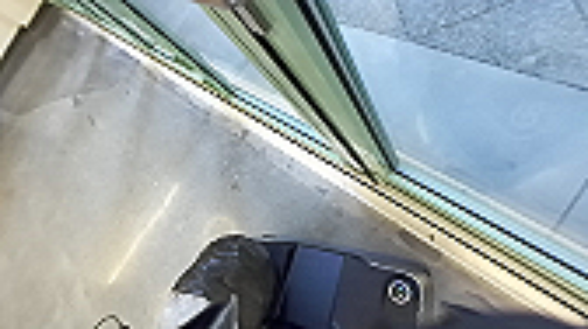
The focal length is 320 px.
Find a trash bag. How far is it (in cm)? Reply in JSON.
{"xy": [229, 271], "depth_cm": 83.0}
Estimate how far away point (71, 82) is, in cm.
257.5
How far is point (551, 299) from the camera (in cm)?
87.0
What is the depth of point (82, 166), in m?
2.13
